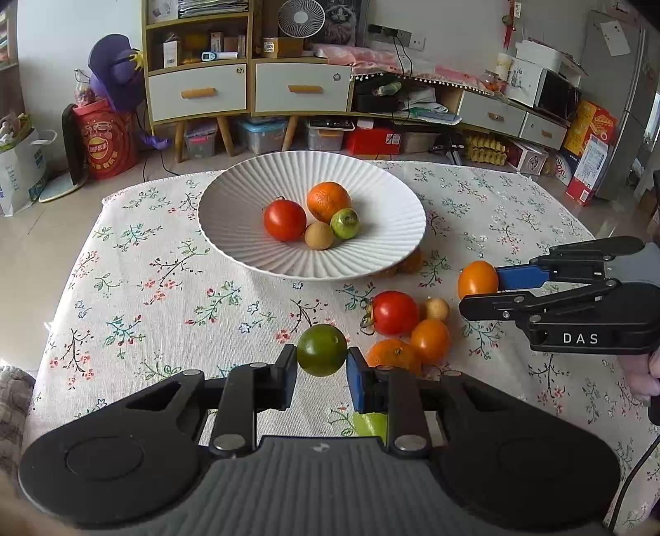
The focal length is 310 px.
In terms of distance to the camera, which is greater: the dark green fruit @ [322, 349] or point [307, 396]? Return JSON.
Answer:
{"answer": "point [307, 396]"}
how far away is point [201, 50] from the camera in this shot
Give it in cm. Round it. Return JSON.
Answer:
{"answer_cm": 85}
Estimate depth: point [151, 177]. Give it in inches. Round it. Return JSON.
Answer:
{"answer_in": 39}
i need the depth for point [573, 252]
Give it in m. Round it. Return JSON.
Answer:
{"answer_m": 0.17}
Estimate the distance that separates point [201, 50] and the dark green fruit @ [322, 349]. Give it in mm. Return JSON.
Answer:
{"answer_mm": 1231}
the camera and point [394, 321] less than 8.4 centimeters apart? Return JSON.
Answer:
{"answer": false}
